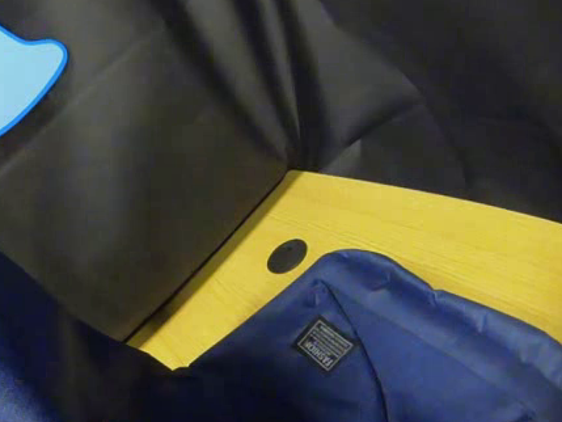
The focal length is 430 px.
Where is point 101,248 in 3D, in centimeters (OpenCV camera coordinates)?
(-20.4, 4.8, 44.5)

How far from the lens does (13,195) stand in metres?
0.372

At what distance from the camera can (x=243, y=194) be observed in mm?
596

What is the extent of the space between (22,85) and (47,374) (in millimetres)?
404

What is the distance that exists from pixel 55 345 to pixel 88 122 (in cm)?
37.6

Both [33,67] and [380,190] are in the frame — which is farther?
[380,190]

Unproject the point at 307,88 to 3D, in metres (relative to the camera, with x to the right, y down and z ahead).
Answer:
(0.054, -0.208, 0.626)

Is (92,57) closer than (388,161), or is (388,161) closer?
(92,57)

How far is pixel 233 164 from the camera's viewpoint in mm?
570

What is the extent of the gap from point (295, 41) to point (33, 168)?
430 millimetres

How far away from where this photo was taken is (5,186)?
366 millimetres

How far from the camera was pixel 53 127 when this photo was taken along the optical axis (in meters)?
0.397

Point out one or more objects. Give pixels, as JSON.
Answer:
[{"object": "yellow wooden table", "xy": [558, 254]}]

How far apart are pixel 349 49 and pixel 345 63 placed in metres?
0.028

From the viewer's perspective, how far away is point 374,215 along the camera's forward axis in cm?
52.1

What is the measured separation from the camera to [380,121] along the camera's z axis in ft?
2.268

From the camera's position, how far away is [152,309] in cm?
51.5
